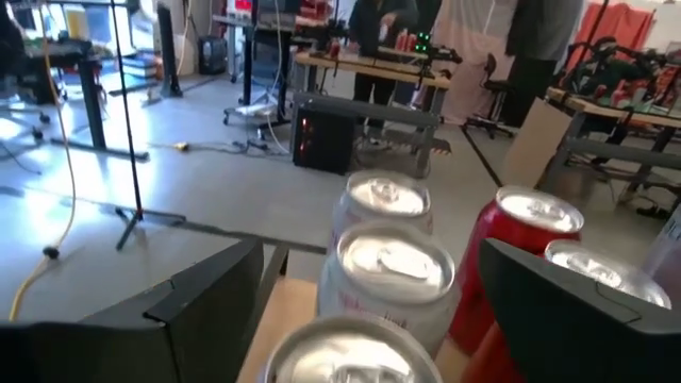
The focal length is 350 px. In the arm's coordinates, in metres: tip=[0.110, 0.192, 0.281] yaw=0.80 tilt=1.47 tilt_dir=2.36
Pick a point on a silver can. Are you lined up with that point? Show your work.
Silver can: at (346, 349)
Where the gripper would land if lowered vertically: (353, 334)
Gap right in the picture ≈ -0.002 m
Gap up in the picture ≈ -0.006 m
Picture right, in the arm's axes = (cos(yaw), sin(yaw)) = (cos(0.80), sin(0.80)) = (0.697, 0.717)
Picture up, in the arm's axes = (-sin(yaw), cos(yaw)) = (-0.717, 0.697)
Move = gap right × picture right + gap up × picture up = -0.002 × (0.697, 0.717) + (-0.006) × (-0.717, 0.697) = (0.003, -0.006) m
Target = tip + move = (0.110, 0.192) + (0.003, -0.006) = (0.113, 0.186) m
Length of the move = √(0.003² + (-0.006)²) = 0.007 m
Lined up (within 0.02 m)? 0.007 < 0.02, so yes
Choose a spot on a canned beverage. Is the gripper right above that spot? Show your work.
Canned beverage: at (386, 280)
Where the gripper would land if lowered vertically: (353, 334)
Gap right in the picture ≈ 0.015 m
Gap up in the picture ≈ 0.028 m
Picture right, in the arm's axes = (cos(yaw), sin(yaw)) = (cos(0.80), sin(0.80)) = (0.697, 0.717)
Picture up, in the arm's axes = (-sin(yaw), cos(yaw)) = (-0.717, 0.697)
Move = gap right × picture right + gap up × picture up = 0.015 × (0.697, 0.717) + 0.028 × (-0.717, 0.697) = (-0.010, 0.030) m
Target = tip + move = (0.110, 0.192) + (-0.010, 0.030) = (0.100, 0.222) m
Length of the move = √((-0.010)² + 0.030²) = 0.032 m
Lined up (within 0.02 m)? 0.032 ≥ 0.02, so no
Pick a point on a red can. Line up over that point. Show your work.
Red can: at (528, 218)
Where the gripper would land if lowered vertically: (353, 334)
Gap right in the picture ≈ 0.111 m
Gap up in the picture ≈ 0.097 m
Picture right, in the arm's axes = (cos(yaw), sin(yaw)) = (cos(0.80), sin(0.80)) = (0.697, 0.717)
Picture up, in the arm's axes = (-sin(yaw), cos(yaw)) = (-0.717, 0.697)
Move = gap right × picture right + gap up × picture up = 0.111 × (0.697, 0.717) + 0.097 × (-0.717, 0.697) = (0.008, 0.147) m
Target = tip + move = (0.110, 0.192) + (0.008, 0.147) = (0.118, 0.339) m
Length of the move = √(0.008² + 0.147²) = 0.147 m
Lined up before the move (within 0.02 m)? 0.147 ≥ 0.02, so no
